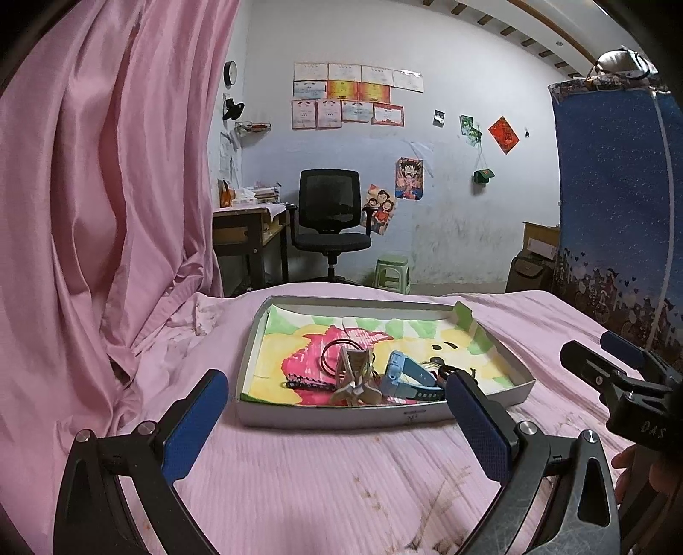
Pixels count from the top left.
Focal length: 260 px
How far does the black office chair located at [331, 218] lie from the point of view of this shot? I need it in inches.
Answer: 73.8 in.
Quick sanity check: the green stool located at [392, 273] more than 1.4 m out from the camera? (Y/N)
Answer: Y.
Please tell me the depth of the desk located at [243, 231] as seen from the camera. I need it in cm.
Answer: 95.2 cm.
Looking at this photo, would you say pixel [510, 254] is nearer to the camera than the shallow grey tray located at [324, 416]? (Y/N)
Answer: N.
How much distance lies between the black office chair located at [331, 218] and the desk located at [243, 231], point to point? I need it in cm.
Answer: 102.8 cm.
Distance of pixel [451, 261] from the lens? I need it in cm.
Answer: 230.6 cm.
